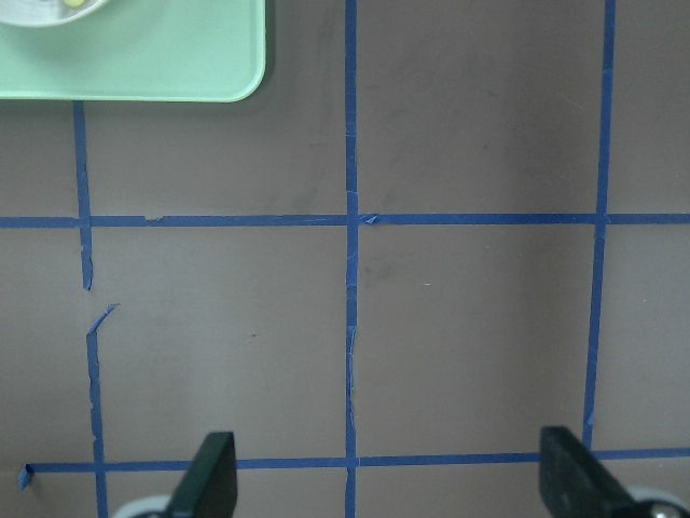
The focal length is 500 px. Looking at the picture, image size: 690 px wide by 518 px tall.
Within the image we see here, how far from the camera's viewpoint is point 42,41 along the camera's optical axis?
1.425ft

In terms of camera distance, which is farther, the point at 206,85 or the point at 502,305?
the point at 502,305

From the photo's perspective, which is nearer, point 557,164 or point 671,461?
point 557,164

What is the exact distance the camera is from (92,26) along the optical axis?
0.435 meters

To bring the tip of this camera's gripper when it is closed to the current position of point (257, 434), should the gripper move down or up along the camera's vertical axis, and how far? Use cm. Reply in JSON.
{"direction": "down", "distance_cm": 11.2}

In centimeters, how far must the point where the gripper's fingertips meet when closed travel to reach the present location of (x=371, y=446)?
36.0

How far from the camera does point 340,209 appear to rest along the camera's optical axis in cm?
46.8

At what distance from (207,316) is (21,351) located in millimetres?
178

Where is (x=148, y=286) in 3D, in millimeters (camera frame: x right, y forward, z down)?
(-185, 467, 24)

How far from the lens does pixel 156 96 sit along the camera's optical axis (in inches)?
17.35

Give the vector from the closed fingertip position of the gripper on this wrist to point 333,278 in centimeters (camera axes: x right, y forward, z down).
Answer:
(-2.4, 31.5, -4.1)

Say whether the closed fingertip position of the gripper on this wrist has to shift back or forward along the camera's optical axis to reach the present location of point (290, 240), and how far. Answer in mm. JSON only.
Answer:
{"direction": "forward", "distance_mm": 309}

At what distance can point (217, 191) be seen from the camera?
0.460m

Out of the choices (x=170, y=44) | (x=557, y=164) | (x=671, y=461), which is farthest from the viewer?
(x=671, y=461)

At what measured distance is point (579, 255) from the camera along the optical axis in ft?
1.587

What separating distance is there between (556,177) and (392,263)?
0.175m

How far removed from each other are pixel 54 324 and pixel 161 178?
171 mm

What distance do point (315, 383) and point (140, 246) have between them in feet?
0.686

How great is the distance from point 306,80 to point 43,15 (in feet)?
0.749

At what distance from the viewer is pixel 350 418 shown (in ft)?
1.615

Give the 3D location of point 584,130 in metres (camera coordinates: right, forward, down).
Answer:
(0.224, 0.469, -0.123)

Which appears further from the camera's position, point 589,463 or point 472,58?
point 472,58

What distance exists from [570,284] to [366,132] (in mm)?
246

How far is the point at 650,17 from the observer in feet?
1.505

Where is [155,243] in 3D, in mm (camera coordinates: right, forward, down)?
(-176, 463, -16)

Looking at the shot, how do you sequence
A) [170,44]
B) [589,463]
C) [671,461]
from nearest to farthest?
[589,463] < [170,44] < [671,461]

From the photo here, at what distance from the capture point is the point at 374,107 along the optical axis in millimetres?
458
